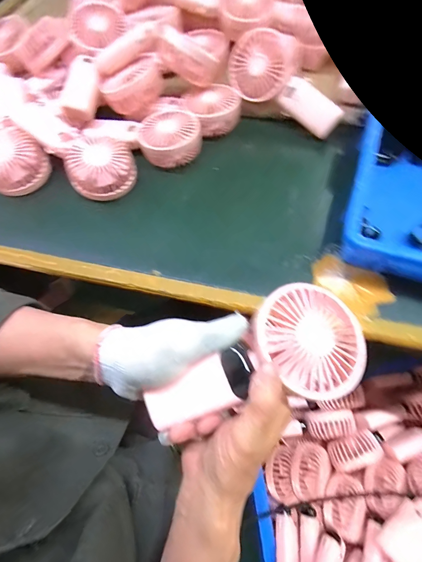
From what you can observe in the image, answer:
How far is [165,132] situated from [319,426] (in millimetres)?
555

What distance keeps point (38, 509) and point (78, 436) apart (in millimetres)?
97

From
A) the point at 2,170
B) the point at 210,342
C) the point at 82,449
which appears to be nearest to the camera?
the point at 210,342

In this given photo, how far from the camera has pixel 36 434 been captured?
28.5 centimetres

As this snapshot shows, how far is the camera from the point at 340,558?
0.421 m

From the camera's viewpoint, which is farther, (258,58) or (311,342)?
(258,58)

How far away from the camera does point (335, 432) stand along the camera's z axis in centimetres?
50.4

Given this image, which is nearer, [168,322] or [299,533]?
[168,322]

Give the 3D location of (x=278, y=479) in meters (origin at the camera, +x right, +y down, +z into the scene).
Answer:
(0.117, 0.346, 0.491)

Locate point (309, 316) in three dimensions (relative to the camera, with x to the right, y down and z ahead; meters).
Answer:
(0.077, 0.028, 0.222)

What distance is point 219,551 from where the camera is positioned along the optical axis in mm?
198

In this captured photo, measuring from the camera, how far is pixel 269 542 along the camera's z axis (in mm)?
457

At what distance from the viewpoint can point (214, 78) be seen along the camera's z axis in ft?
1.510

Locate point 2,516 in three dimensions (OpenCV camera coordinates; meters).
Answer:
(-0.141, 0.159, 0.190)

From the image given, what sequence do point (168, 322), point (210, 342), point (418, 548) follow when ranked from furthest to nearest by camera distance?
point (418, 548) → point (168, 322) → point (210, 342)

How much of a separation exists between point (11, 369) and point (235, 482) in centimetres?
21.3

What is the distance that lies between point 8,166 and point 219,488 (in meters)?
0.453

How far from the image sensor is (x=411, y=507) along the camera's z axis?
1.432ft

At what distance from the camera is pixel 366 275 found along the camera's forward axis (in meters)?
0.327

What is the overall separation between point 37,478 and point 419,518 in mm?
536

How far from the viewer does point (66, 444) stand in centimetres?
28.9

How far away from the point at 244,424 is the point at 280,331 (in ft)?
0.228

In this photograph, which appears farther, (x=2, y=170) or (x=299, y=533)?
(x=299, y=533)
